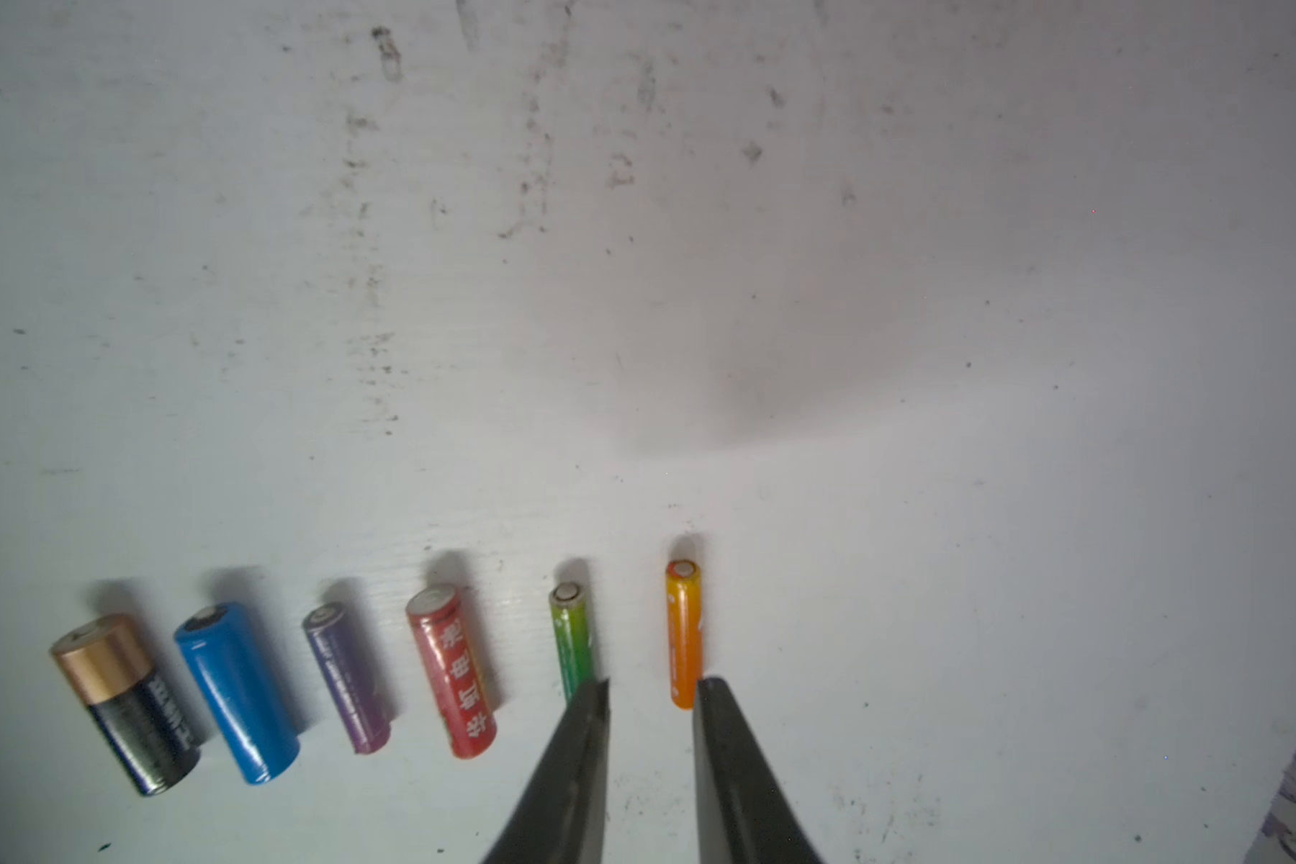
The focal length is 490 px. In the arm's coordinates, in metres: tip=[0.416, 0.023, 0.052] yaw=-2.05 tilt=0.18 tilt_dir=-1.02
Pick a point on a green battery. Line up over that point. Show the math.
Green battery: pixel (572, 636)
Where the gripper would land: (625, 566)
Offset right in the image ≈ -0.015 m
Offset up in the image ≈ -0.015 m
Image right, in the arm's axes = (cos(yaw), sin(yaw)) = (cos(-2.05), sin(-2.05)) = (-0.461, -0.887)
Image up, in the arm's axes = (-sin(yaw), cos(yaw)) = (0.887, -0.461)
Move = offset right × image right + offset up × image up = -0.015 × (-0.461, -0.887) + (-0.015) × (0.887, -0.461) = (-0.006, 0.020) m
Goal = tip + move = (0.416, 0.023) + (-0.006, 0.020) = (0.410, 0.043) m
Distance to move = √((-0.006)² + 0.020²) = 0.021 m
Lined up before the move (within 0.02 m)? 0.021 ≥ 0.02, so no
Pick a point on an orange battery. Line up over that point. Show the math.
Orange battery: pixel (684, 636)
Where the gripper would land: (625, 566)
Offset right in the image ≈ 0.016 m
Offset up in the image ≈ -0.018 m
Image right, in the arm's axes = (cos(yaw), sin(yaw)) = (cos(-2.05), sin(-2.05)) = (-0.461, -0.887)
Image up, in the arm's axes = (-sin(yaw), cos(yaw)) = (0.887, -0.461)
Move = offset right × image right + offset up × image up = 0.016 × (-0.461, -0.887) + (-0.018) × (0.887, -0.461) = (-0.023, -0.006) m
Goal = tip + move = (0.416, 0.023) + (-0.023, -0.006) = (0.393, 0.017) m
Distance to move = √((-0.023)² + (-0.006)²) = 0.024 m
Lined up before the move (within 0.02 m)? 0.024 ≥ 0.02, so no
